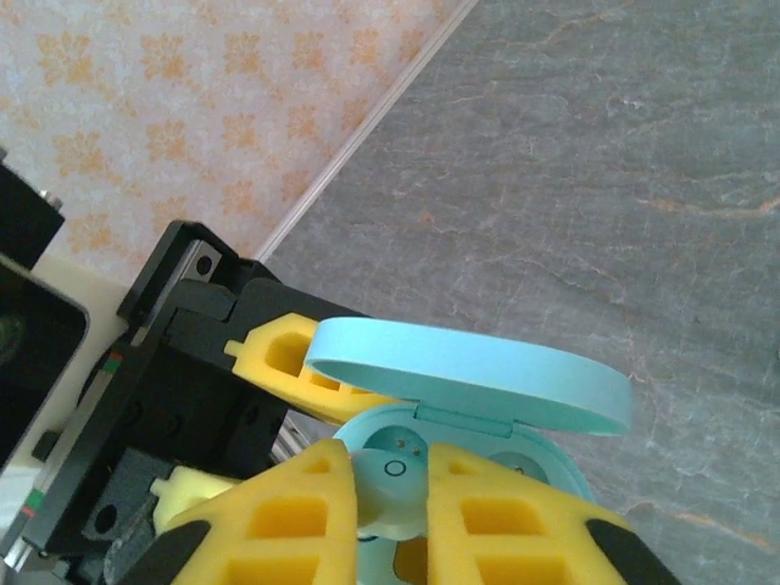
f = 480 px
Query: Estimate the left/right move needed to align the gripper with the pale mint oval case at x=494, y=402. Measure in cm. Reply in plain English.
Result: Relative to the jaws, the side-to-side position of the pale mint oval case at x=494, y=402 is 1.8 cm right.
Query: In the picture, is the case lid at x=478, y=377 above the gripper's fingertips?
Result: Yes.
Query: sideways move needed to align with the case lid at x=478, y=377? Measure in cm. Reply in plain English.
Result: The left-right offset of the case lid at x=478, y=377 with respect to the end effector is 1.2 cm right.
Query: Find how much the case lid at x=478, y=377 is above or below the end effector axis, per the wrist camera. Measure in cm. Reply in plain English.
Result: In the gripper's frame, the case lid at x=478, y=377 sits relative to its pointing line, up or down, at 2.9 cm up.
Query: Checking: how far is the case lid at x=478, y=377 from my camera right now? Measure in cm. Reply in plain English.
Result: The case lid at x=478, y=377 is at a depth of 7.2 cm.
